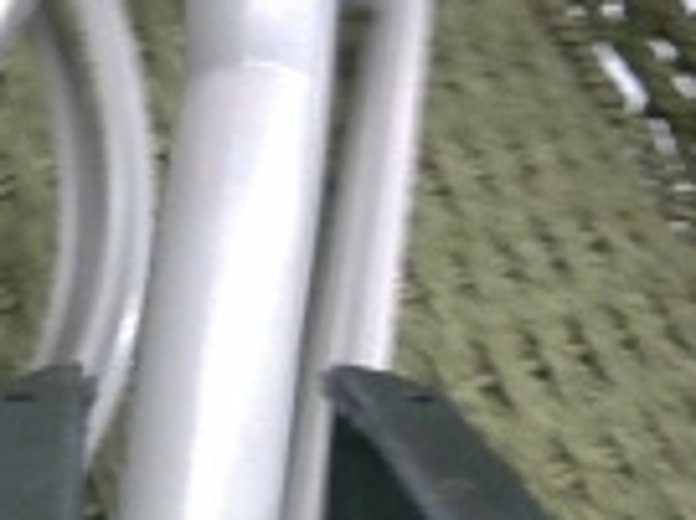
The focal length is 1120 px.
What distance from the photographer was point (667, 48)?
0.911ft

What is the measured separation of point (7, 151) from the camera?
0.227 m

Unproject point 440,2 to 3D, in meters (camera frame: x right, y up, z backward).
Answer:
(0.020, 0.059, -0.278)

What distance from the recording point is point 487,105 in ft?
0.874

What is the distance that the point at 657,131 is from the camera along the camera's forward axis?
276mm

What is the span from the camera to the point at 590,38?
0.285 meters

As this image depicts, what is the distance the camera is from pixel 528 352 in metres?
0.238

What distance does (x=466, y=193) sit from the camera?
253mm

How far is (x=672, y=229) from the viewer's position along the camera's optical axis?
0.262 m

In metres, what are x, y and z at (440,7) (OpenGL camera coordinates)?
(0.020, 0.058, -0.277)

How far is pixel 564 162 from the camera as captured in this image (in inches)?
10.40
